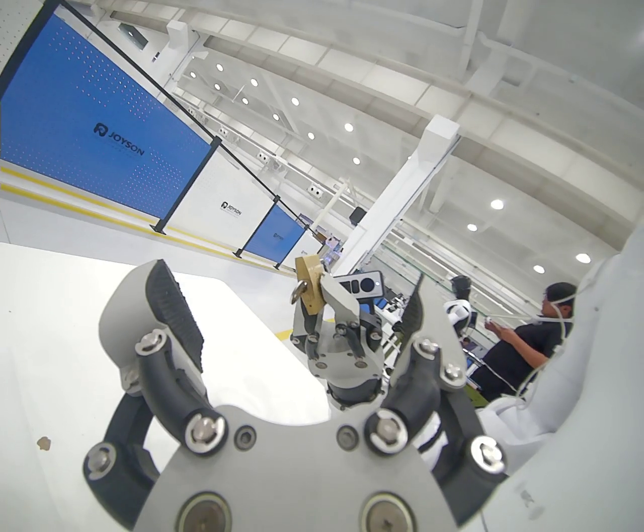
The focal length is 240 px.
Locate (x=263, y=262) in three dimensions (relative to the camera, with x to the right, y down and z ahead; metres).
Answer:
(-0.765, -0.109, 4.514)

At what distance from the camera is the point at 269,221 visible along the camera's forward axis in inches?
153.53

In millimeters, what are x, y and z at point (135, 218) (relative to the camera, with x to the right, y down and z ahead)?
(-1625, -477, 2257)

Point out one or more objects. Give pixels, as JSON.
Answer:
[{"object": "lock", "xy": [310, 288]}]

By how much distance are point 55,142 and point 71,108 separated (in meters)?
0.256

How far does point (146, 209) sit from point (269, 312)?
1606 mm

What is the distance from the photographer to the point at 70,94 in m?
1.379

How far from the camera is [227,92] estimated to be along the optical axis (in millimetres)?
7055

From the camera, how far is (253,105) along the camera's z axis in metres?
6.979

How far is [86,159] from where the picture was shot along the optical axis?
65.89 inches

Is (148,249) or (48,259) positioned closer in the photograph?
(48,259)

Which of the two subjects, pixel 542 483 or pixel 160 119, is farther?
pixel 160 119

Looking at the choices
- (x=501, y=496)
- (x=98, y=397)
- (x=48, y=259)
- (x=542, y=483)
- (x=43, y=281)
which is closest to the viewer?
(x=542, y=483)

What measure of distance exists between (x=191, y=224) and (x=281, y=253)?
2.202m

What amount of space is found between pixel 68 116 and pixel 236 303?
1.875m

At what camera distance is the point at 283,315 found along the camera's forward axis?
2.904 m

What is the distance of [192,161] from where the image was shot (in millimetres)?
2323

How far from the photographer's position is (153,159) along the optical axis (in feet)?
6.699
